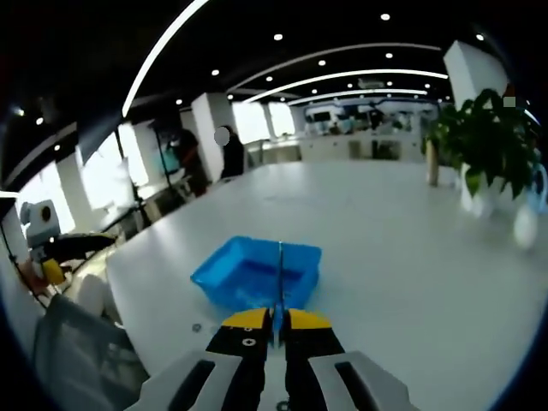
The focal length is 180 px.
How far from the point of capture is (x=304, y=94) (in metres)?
4.746

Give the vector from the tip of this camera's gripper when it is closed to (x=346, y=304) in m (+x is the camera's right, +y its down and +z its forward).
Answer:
(0.091, 0.051, 0.089)

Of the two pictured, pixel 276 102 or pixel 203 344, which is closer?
pixel 203 344

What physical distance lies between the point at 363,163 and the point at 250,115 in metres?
4.855

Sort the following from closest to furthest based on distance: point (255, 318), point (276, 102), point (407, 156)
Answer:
point (255, 318)
point (407, 156)
point (276, 102)

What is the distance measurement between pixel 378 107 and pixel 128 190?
5.818 m

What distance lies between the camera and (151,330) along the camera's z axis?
211 millimetres

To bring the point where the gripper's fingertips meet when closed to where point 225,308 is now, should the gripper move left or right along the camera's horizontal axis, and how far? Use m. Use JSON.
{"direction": "left", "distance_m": 0.081}

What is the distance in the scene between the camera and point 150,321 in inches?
9.08

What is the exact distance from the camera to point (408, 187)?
0.496m

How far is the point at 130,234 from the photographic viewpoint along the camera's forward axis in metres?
1.744

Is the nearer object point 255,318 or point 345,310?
point 255,318

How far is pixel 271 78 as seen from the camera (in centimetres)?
354.3

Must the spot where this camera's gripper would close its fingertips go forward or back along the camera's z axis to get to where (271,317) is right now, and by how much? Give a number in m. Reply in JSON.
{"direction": "back", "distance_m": 0.024}

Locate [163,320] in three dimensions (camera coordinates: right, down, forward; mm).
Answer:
(-192, 171, 234)

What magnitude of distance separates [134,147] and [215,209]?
13.052ft

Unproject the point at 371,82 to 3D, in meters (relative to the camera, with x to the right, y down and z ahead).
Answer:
(2.729, -3.967, 3.513)

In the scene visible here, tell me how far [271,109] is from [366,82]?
3.091 meters

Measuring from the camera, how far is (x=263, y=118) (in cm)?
499.4

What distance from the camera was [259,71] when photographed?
2955 mm

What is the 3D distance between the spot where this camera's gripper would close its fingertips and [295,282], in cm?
15.2

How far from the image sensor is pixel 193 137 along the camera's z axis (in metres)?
2.405

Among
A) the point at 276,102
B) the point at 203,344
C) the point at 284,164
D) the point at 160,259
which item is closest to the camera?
the point at 203,344

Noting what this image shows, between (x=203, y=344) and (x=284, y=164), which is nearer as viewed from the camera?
(x=203, y=344)

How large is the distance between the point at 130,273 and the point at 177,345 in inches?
13.03

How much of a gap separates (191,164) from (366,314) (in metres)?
2.772

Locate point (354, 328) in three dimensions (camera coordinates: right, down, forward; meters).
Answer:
(0.096, 0.130, 0.178)
